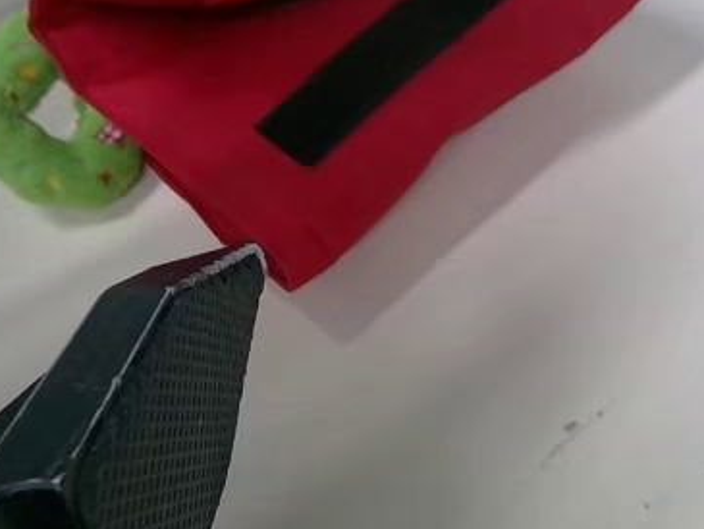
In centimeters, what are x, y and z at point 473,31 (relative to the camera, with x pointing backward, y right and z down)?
(-25.4, 4.2, -8.1)

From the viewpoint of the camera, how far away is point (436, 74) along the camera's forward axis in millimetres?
247

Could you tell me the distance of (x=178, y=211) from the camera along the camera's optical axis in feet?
0.878

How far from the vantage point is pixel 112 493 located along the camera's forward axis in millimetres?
65

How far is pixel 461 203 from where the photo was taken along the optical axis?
0.255 meters

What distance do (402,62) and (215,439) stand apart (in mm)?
188

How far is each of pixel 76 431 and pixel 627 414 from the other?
17.9 cm

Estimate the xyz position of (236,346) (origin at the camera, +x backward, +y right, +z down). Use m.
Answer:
(-0.094, -0.014, 0.010)

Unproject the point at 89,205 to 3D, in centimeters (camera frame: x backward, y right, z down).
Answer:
(-27.5, -9.1, -2.1)

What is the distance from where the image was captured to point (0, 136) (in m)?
0.269

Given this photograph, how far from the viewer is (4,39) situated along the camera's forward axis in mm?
270

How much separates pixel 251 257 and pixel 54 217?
0.650 ft

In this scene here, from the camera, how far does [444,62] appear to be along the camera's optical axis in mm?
249

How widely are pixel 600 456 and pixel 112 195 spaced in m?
0.184

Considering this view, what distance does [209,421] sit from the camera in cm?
8.2

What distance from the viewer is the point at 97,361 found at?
7.0 centimetres

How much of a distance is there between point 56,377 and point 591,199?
21.5 cm
